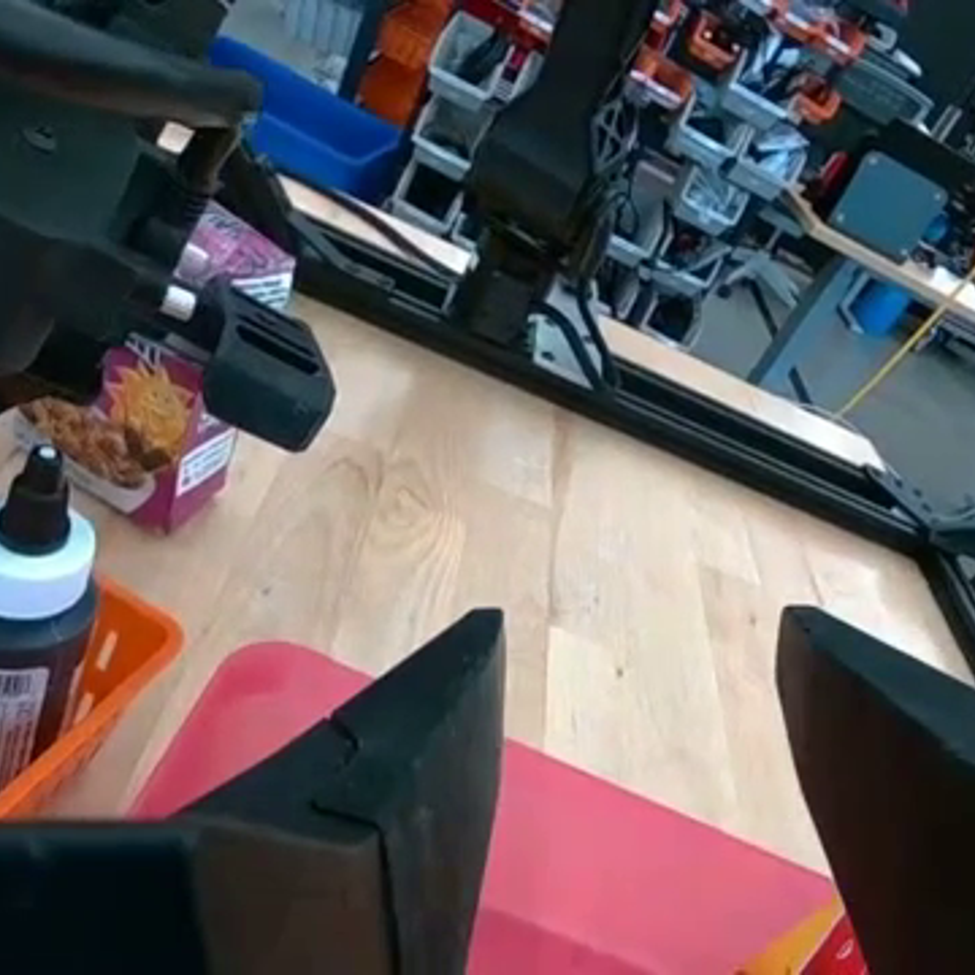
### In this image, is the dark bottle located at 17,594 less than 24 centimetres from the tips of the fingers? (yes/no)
Yes

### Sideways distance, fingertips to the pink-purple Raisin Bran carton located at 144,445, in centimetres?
Centering the tool tip on the pink-purple Raisin Bran carton located at 144,445 calls for a sideways translation of 16.3 centimetres left.

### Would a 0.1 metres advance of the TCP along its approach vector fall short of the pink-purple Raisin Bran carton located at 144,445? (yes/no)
Yes

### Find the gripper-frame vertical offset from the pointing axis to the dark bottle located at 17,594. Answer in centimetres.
The up/down move of the end effector in its own frame that lines it up with the dark bottle located at 17,594 is 3.5 centimetres down.

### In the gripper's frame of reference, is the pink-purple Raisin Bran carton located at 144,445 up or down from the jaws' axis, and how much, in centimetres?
The up/down move of the end effector in its own frame that lines it up with the pink-purple Raisin Bran carton located at 144,445 is 4.1 centimetres down.

